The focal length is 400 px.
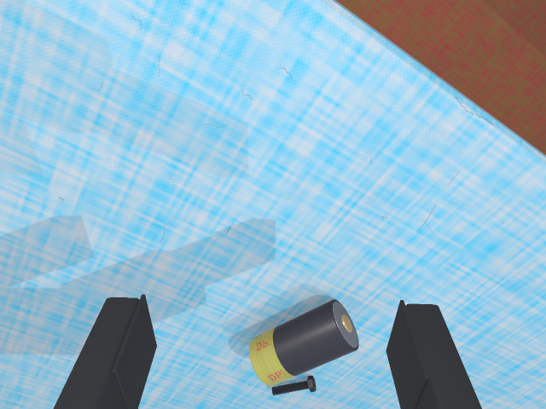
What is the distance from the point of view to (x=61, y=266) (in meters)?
0.191

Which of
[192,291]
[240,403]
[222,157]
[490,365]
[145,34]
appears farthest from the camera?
[240,403]

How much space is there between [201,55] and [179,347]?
161 mm

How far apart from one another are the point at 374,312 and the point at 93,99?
0.541 feet

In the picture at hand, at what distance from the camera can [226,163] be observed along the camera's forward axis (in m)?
0.160

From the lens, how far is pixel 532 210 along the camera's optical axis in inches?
6.82

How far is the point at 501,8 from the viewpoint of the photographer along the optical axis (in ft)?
2.233

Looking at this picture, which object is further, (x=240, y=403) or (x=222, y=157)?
(x=240, y=403)

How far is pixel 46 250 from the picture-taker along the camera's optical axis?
0.186 metres

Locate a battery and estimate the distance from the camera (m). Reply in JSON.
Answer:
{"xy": [303, 343], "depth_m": 0.190}

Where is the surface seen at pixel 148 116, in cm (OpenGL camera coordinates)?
(-4.6, 3.3, -14.9)

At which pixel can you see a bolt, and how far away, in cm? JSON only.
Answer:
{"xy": [295, 387], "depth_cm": 23.9}

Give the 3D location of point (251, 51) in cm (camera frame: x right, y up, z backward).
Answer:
(-0.8, 5.2, -13.6)

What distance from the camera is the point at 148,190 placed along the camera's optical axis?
6.58 inches

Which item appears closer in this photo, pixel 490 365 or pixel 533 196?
pixel 533 196

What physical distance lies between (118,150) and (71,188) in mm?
29

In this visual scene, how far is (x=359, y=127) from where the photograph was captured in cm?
15.2

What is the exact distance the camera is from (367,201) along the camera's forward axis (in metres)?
0.170
